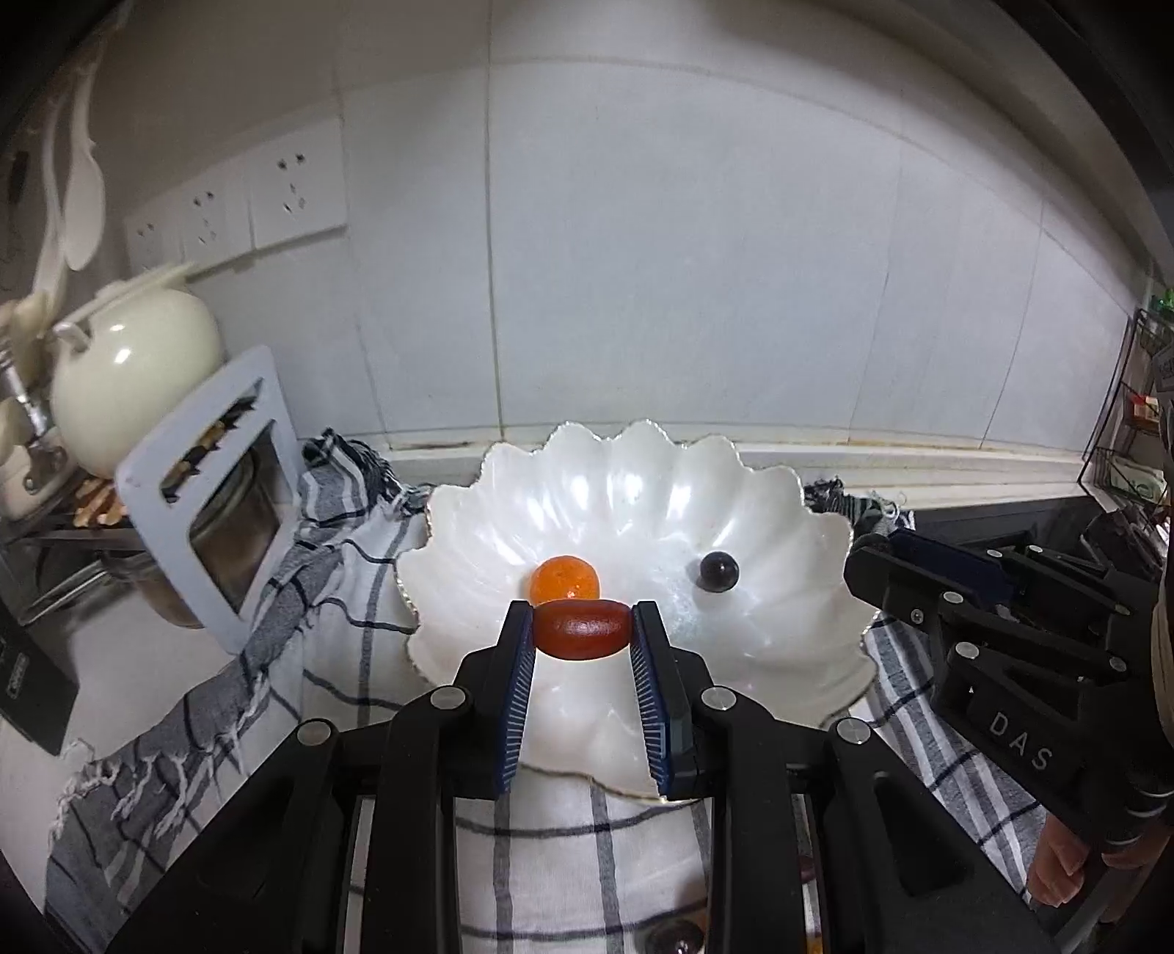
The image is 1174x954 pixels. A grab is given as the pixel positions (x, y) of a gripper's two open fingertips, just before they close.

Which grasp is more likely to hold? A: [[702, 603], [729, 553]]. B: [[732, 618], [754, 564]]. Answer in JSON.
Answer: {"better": "A", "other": "slips"}

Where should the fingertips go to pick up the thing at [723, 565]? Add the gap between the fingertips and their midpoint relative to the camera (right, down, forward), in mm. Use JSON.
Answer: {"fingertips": [[695, 601], [737, 556]], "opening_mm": 57, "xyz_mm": [95, 56, 304]}

